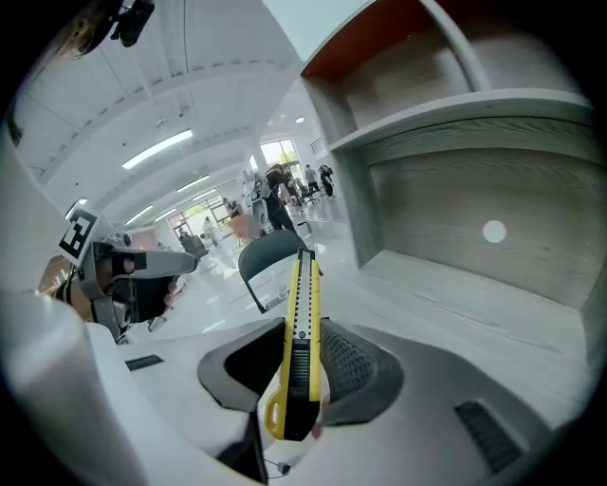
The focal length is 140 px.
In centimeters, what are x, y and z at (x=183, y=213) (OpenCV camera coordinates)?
(-372.2, -107.2, 361.9)

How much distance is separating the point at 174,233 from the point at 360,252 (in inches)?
205.47

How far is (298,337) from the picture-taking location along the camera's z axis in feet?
0.323

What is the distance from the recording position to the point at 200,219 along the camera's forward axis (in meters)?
3.876

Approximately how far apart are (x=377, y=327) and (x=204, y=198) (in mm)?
5086

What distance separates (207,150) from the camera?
2550 millimetres

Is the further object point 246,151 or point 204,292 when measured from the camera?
point 246,151

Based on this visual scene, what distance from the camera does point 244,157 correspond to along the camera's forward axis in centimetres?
357.0

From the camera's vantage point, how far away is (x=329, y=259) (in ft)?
6.913

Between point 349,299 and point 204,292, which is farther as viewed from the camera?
point 204,292

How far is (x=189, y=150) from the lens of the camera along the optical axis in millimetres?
2246

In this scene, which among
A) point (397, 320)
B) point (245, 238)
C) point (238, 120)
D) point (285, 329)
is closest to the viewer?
point (285, 329)

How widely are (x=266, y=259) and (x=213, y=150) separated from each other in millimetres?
3604

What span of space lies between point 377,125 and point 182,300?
3627mm

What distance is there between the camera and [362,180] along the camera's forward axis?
1.155ft

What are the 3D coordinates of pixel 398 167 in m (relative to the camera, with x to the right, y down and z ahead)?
(0.235, -0.197, 0.287)

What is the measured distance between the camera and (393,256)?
0.403 metres

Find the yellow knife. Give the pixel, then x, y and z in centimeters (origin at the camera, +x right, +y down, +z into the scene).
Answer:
(302,332), at (-0.1, 6.5, 10.0)
